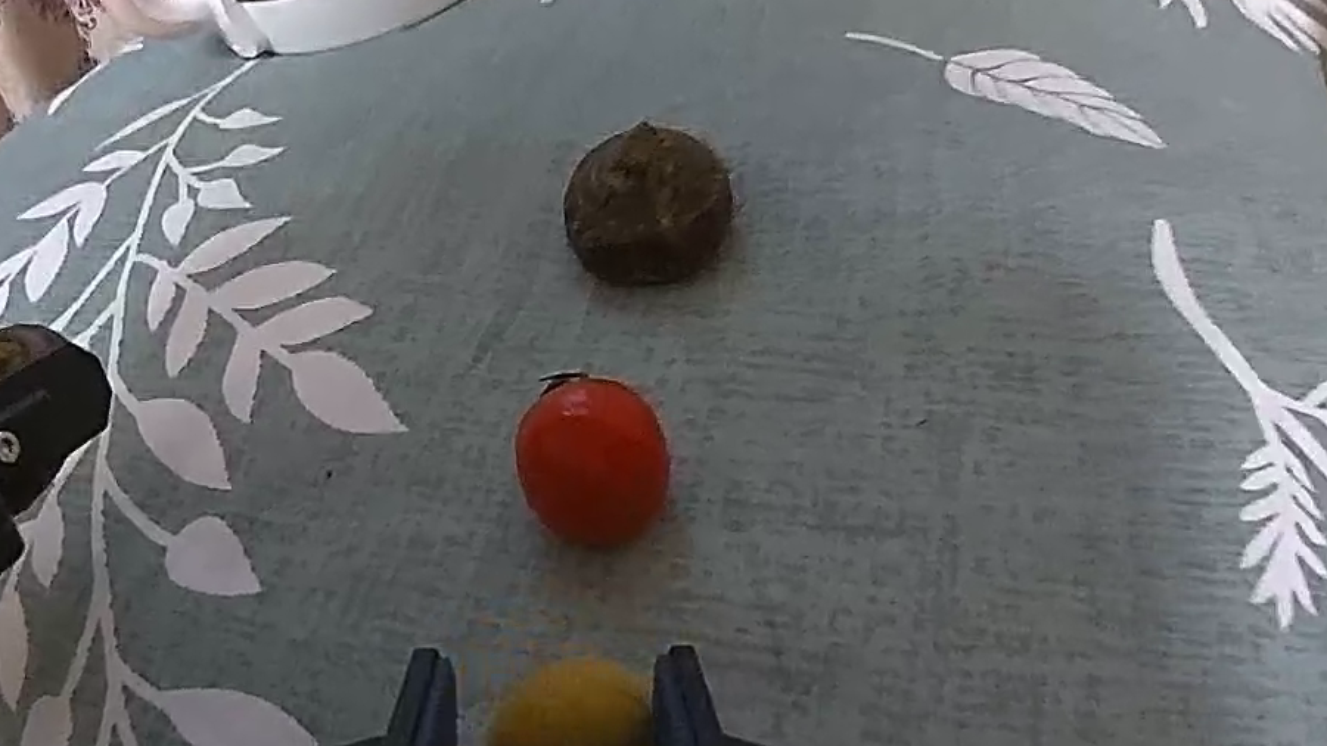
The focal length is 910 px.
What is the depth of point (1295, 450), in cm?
14.4
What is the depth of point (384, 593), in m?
0.174
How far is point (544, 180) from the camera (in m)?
0.252
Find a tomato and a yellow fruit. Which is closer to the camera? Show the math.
Tomato: at (590, 451), depth ≈ 15.8 cm
Yellow fruit: at (574, 724), depth ≈ 12.0 cm
Compare the depths: 12.0 < 15.8
Closer: yellow fruit
